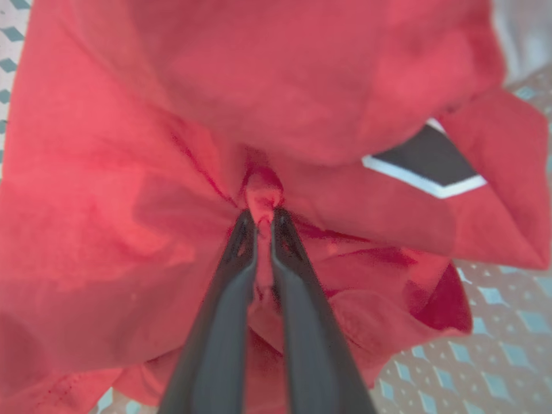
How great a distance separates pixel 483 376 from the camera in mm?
98

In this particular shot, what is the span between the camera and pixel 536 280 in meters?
0.09

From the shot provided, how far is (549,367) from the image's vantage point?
7.9 cm

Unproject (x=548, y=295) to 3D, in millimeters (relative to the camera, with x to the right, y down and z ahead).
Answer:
(82, 27, 83)

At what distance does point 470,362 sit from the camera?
10.2cm

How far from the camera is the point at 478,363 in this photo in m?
0.10

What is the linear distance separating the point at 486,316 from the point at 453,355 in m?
0.02

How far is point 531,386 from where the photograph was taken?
0.08 metres

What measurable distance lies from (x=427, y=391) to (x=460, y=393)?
0.01 metres

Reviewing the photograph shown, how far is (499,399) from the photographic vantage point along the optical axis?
9.0cm

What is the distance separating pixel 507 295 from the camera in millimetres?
95

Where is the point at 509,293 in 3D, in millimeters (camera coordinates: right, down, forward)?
(79, 29, 95)

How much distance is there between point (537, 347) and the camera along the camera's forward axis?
84mm

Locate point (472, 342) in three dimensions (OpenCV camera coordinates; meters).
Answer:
(0.072, 0.050, 0.103)

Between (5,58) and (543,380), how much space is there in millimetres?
219
